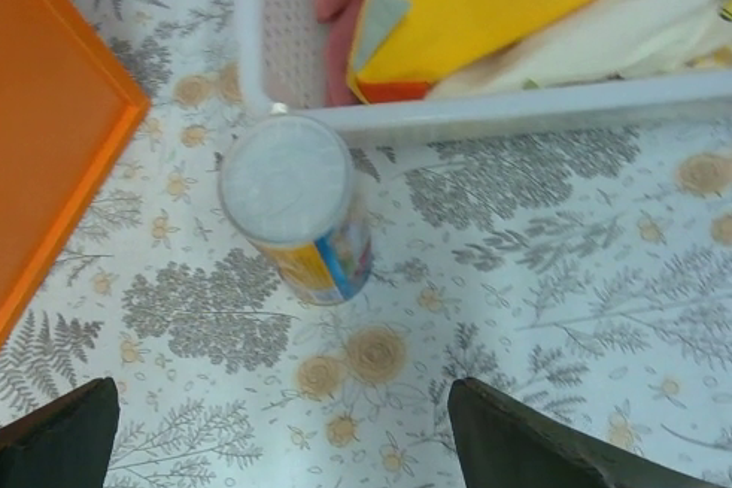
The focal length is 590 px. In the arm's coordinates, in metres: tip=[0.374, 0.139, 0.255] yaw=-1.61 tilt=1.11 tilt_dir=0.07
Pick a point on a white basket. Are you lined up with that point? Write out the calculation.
White basket: at (279, 33)
Where the gripper would land if lowered straight down: (371, 425)
Gap right in the image ≈ -0.039 m
Gap up in the image ≈ 0.237 m
Image right, in the arm's axes = (cos(yaw), sin(yaw)) = (cos(-1.61), sin(-1.61)) = (-0.039, -0.999)
Image up, in the arm's axes = (-sin(yaw), cos(yaw)) = (0.999, -0.039)
Move = gap right × image right + gap up × image up = -0.039 × (-0.039, -0.999) + 0.237 × (0.999, -0.039) = (0.238, 0.030) m
New position = tip + move = (0.374, 0.139) + (0.238, 0.030) = (0.612, 0.169) m
Length of the move = √(0.238² + 0.030²) = 0.240 m
Lined up (within 0.02 m)? 0.240 ≥ 0.02, so no
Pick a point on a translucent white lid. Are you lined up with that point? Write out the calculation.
Translucent white lid: at (286, 176)
Where the gripper would land if lowered straight down: (371, 425)
Gap right in the image ≈ -0.022 m
Gap up in the image ≈ 0.110 m
Image right, in the arm's axes = (cos(yaw), sin(yaw)) = (cos(-1.61), sin(-1.61)) = (-0.039, -0.999)
Image up, in the arm's axes = (-sin(yaw), cos(yaw)) = (0.999, -0.039)
Move = gap right × image right + gap up × image up = -0.022 × (-0.039, -0.999) + 0.110 × (0.999, -0.039) = (0.111, 0.018) m
New position = tip + move = (0.374, 0.139) + (0.111, 0.018) = (0.485, 0.157) m
Length of the move = √(0.111² + 0.018²) = 0.112 m
Lined up (within 0.02 m)? 0.112 ≥ 0.02, so no
